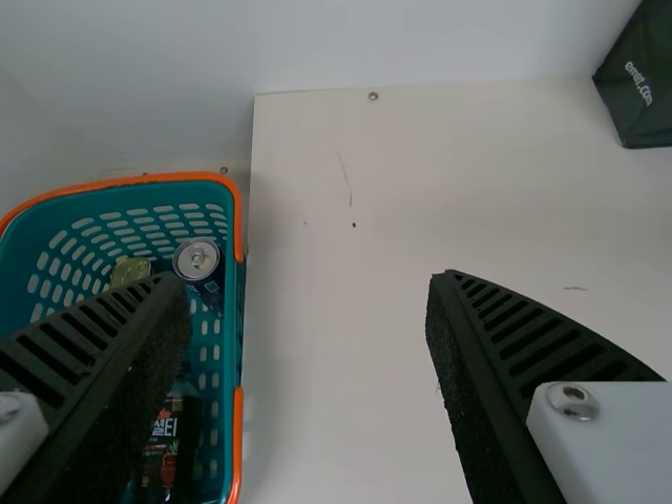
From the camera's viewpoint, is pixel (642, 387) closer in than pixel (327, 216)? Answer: yes
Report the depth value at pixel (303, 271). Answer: about 47.2 centimetres
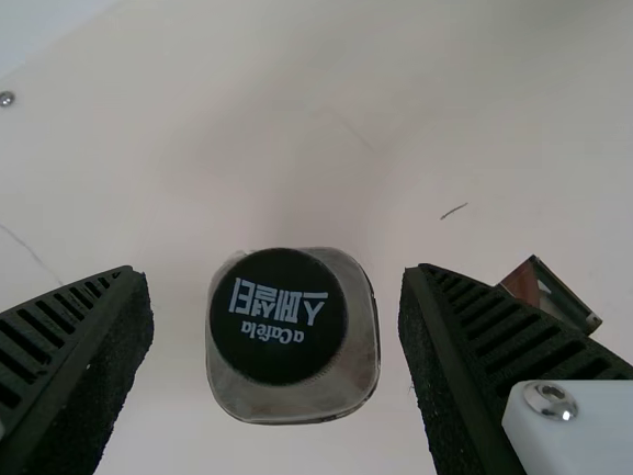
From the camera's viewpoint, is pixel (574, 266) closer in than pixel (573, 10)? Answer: yes
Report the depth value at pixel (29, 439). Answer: about 6.4 centimetres
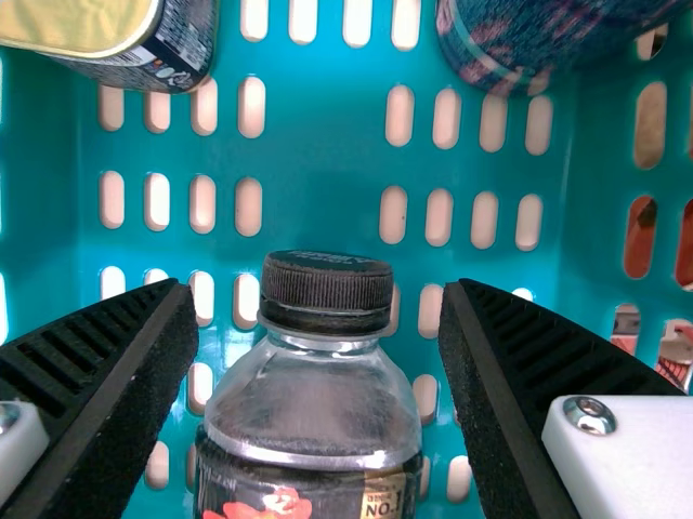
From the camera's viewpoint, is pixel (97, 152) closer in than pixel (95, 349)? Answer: no
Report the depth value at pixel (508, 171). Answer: about 16.4 centimetres
